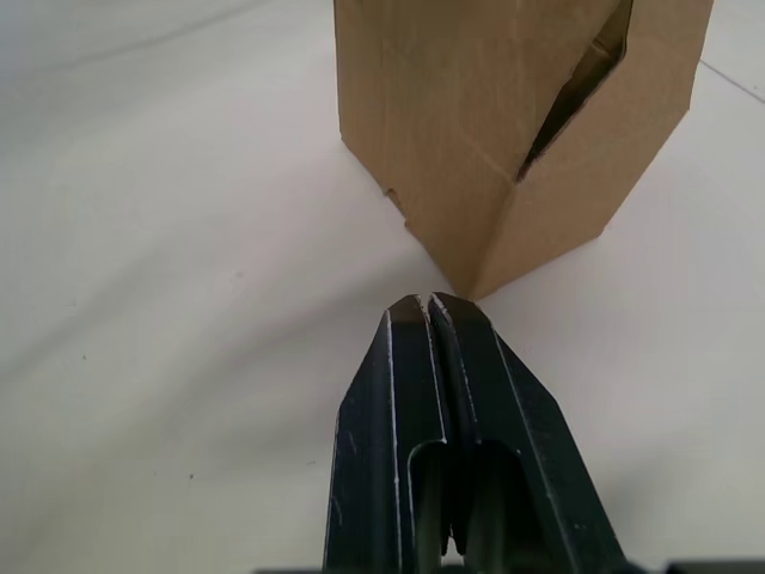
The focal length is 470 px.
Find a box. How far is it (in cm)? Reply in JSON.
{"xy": [508, 120], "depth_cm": 11.6}
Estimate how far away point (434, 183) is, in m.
0.161
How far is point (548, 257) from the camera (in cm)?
18.0
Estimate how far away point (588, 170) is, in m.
0.136
